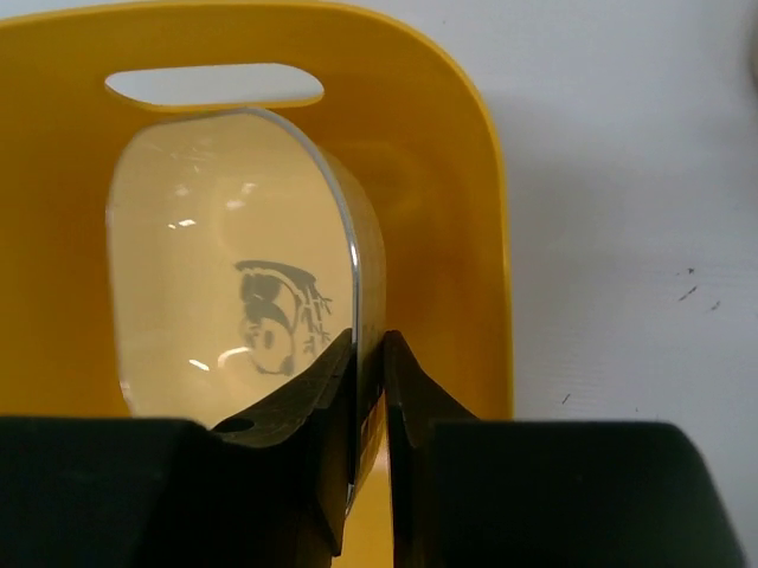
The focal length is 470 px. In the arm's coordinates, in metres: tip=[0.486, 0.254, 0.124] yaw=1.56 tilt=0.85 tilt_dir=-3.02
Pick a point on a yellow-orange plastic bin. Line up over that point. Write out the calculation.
Yellow-orange plastic bin: pixel (474, 178)
Where the gripper would land: (371, 340)
Gap right in the image ~ 0.031 m
Gap up in the image ~ 0.052 m
Image right, in the arm's axes = (cos(yaw), sin(yaw)) = (cos(1.56), sin(1.56)) = (0.011, 1.000)
Image up, in the arm's axes = (-sin(yaw), cos(yaw)) = (-1.000, 0.011)
Move = gap right * image right + gap up * image up = 0.031 * (0.011, 1.000) + 0.052 * (-1.000, 0.011) = (-0.052, 0.032) m
New position = tip + move = (0.486, 0.254) + (-0.052, 0.032) = (0.434, 0.286) m
Distance to move = sqrt((-0.052)**2 + 0.032**2) = 0.061 m
Lined up to begin with (within 0.02 m)? 0.061 >= 0.02, so no
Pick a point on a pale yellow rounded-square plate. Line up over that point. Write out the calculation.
Pale yellow rounded-square plate: pixel (225, 284)
Where the gripper would land: (371, 340)
Gap right in the image ~ -0.081 m
Gap up in the image ~ 0.014 m
Image right, in the arm's axes = (cos(yaw), sin(yaw)) = (cos(1.56), sin(1.56)) = (0.011, 1.000)
Image up, in the arm's axes = (-sin(yaw), cos(yaw)) = (-1.000, 0.011)
Move = gap right * image right + gap up * image up = -0.081 * (0.011, 1.000) + 0.014 * (-1.000, 0.011) = (-0.015, -0.081) m
New position = tip + move = (0.486, 0.254) + (-0.015, -0.081) = (0.471, 0.173) m
Distance to move = sqrt((-0.015)**2 + (-0.081)**2) = 0.082 m
Lined up to begin with (within 0.02 m)? 0.082 >= 0.02, so no
